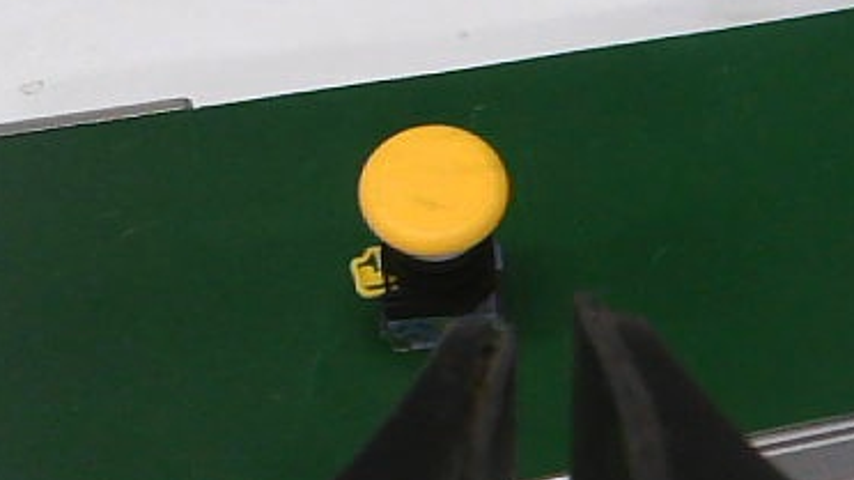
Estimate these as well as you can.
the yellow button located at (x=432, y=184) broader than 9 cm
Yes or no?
no
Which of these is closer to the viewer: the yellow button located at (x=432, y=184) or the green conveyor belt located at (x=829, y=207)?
yellow button
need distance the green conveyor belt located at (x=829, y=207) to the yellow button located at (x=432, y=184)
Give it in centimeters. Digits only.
14.9
